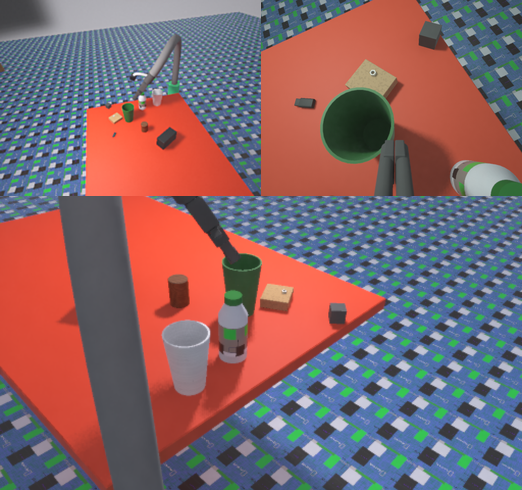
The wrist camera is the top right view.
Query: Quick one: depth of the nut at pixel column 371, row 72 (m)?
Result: 0.291 m
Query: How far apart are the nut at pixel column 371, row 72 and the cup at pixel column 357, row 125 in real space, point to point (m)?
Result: 0.096 m
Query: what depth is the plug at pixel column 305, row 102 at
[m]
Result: 0.306 m
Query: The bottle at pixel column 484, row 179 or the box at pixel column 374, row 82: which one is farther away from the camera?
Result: the box
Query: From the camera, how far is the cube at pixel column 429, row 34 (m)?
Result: 0.291 m
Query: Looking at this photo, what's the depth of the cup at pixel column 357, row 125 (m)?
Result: 0.255 m
